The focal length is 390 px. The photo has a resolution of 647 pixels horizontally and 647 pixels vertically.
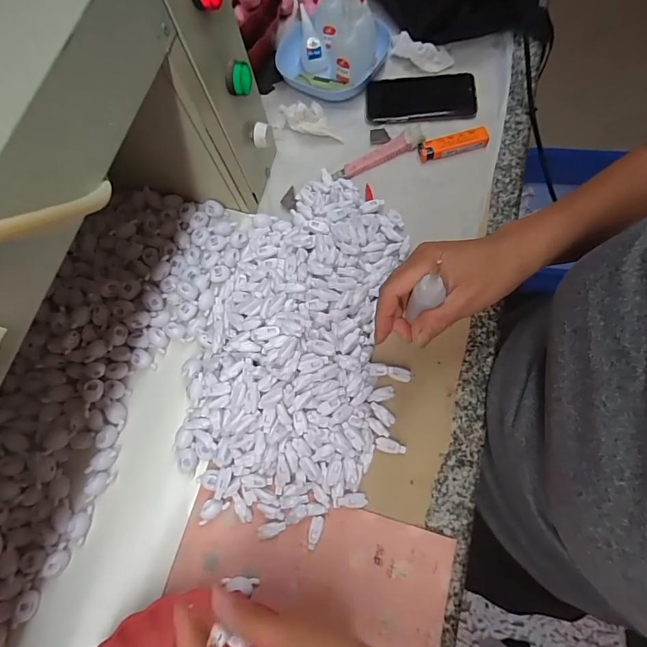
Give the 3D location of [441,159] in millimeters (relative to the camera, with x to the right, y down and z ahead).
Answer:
(143, -199, 477)

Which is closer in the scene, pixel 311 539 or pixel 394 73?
pixel 311 539

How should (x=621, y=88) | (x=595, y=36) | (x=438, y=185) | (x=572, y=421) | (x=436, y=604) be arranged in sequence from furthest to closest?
(x=621, y=88) > (x=595, y=36) > (x=438, y=185) > (x=436, y=604) > (x=572, y=421)

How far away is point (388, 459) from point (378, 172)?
1.096 feet

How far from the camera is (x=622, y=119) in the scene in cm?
105.6

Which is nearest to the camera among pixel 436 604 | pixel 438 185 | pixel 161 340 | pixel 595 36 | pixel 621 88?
pixel 436 604

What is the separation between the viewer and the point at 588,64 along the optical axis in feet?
3.14

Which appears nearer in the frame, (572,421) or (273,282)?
(572,421)

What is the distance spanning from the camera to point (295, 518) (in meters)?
0.36

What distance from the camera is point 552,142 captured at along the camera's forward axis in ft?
3.60

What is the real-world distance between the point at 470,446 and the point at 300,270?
9.57 inches

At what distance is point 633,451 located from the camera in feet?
0.72

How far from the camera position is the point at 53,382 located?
40.6cm

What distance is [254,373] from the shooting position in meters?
0.36

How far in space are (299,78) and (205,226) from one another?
24.8 cm

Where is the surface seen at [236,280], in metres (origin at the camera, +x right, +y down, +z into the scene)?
(-0.097, -0.049, 0.443)

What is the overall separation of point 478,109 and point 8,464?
0.65 metres

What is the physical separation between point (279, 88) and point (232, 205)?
21.0 cm

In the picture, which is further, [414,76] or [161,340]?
[414,76]

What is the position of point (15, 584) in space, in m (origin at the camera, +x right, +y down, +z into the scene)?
(-0.285, 0.241, 0.363)

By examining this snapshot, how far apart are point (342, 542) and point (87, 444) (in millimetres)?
271

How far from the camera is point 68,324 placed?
41.1 cm

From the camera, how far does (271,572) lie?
366 mm
